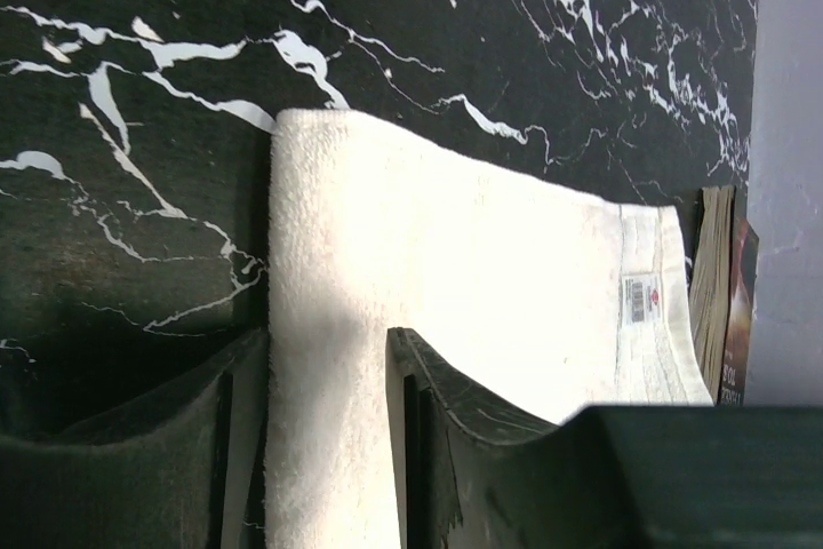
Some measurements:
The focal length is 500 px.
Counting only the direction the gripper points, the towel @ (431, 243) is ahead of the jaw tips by 43 mm.
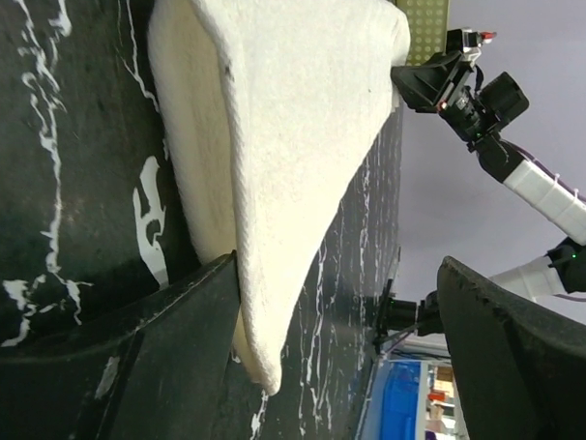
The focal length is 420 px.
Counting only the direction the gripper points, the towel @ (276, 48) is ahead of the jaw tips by 81 mm.
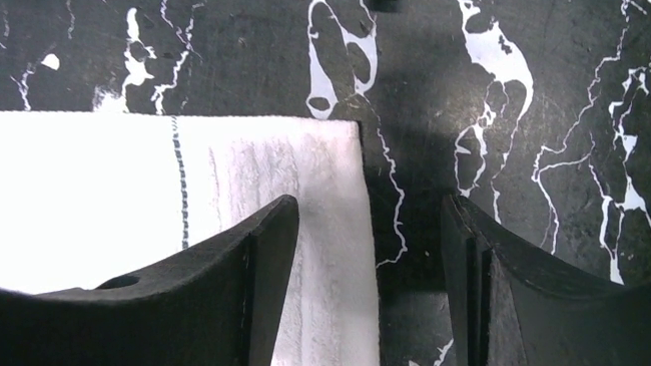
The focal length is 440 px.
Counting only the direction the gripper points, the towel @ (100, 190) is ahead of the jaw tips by 7 mm.
